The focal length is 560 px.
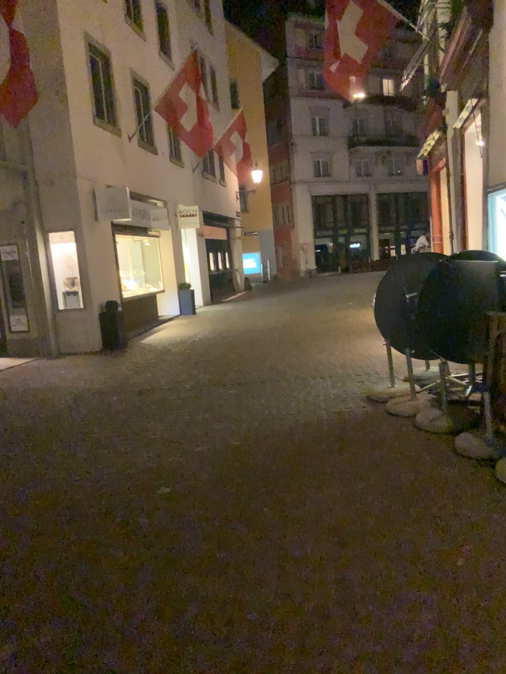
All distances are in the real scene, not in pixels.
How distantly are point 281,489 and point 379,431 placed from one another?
1132mm

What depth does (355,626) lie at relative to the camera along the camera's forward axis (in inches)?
85.5

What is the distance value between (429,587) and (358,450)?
164cm

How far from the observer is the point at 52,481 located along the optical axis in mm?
4148

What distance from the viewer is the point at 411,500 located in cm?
311

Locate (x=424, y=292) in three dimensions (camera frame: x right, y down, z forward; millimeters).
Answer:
(1472, -319, 4793)

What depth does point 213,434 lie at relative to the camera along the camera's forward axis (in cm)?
477

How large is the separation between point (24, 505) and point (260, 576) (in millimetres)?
1998

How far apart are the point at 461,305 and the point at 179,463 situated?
2.54 metres

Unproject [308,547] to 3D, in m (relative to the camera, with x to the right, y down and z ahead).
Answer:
(0.28, 1.08, 2.77)

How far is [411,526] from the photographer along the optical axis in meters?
2.83

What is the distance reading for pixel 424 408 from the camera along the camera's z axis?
4570mm

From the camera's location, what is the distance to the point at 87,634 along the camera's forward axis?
238 centimetres

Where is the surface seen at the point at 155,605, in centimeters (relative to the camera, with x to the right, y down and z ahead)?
(-43, 122, 249)

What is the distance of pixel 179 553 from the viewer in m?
2.90

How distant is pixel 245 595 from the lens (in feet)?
8.09

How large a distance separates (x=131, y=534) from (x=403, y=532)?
1.50 metres
